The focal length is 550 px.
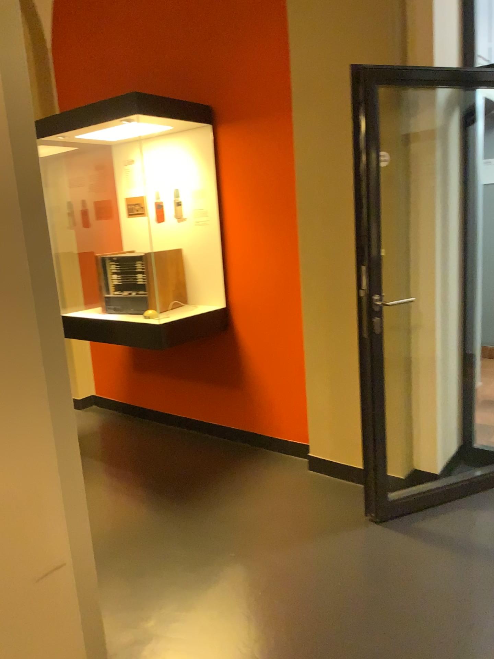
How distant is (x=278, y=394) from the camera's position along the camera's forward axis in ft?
11.0

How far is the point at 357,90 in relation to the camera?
2271 mm

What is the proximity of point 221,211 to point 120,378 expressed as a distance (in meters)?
1.67

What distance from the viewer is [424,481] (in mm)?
2719

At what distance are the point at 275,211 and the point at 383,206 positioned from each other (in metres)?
0.71

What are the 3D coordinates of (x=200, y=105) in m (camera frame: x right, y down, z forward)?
(-0.26, -1.27, 3.20)

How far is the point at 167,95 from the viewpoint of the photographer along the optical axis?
337 centimetres

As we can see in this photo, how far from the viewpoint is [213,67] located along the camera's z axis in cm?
318

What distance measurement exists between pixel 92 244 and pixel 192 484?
6.73ft

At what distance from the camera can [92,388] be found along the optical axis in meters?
4.61

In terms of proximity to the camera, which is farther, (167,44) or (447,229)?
(167,44)

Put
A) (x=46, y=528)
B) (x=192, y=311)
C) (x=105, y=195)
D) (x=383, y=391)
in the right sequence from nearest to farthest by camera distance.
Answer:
1. (x=46, y=528)
2. (x=383, y=391)
3. (x=192, y=311)
4. (x=105, y=195)

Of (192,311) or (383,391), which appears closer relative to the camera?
(383,391)

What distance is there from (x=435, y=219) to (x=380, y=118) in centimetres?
54

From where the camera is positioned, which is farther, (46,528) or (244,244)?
(244,244)

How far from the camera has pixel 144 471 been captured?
3.24 m

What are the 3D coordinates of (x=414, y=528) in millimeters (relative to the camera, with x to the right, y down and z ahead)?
(771, 941, 2502)

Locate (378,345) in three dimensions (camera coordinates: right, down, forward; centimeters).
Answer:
(59, 10, 244)

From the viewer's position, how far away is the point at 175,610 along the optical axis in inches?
81.1

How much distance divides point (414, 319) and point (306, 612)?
143 cm

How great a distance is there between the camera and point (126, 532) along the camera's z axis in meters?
2.58

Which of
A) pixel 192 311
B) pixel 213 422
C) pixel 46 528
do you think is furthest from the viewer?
pixel 213 422

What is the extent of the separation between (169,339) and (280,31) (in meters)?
1.75
